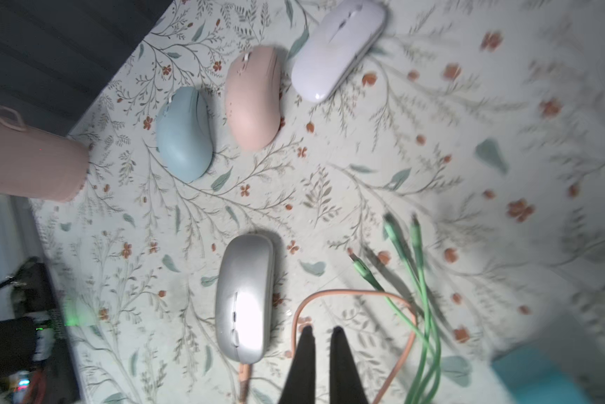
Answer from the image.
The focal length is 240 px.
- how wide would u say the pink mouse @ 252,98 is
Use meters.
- 0.056 m
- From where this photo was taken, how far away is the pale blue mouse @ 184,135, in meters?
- 0.261 m
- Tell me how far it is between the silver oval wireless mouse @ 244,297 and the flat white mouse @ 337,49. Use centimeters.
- 23.5 cm
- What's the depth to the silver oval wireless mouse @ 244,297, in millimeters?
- 216 mm
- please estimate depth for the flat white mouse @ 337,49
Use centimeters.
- 22.7 cm
